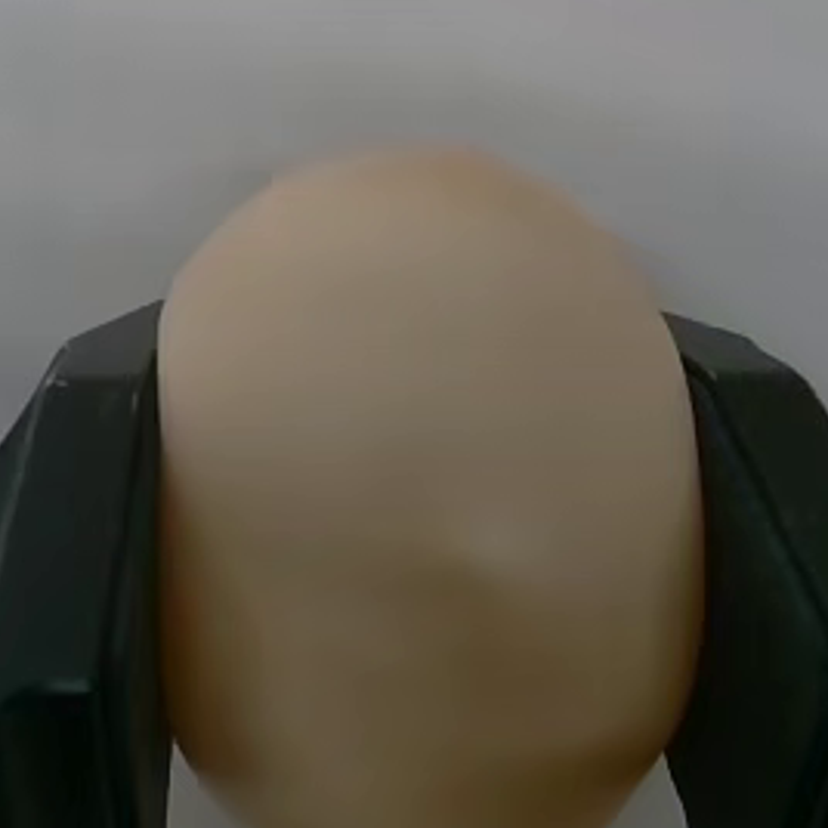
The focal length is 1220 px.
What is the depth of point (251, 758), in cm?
7.1
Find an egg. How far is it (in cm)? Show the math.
Pixel: (434, 539)
Endpoints: (160, 533), (698, 526)
Span in pixels = √((698 − 160)² + (533 − 526)²) = 538 px
Physical span ≈ 3.2 cm
Depth = focal length × physical span ÷ span in pixels = 1220 × 3.2 ÷ 538 = 7.3 cm
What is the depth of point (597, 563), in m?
0.069
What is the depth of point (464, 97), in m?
0.110
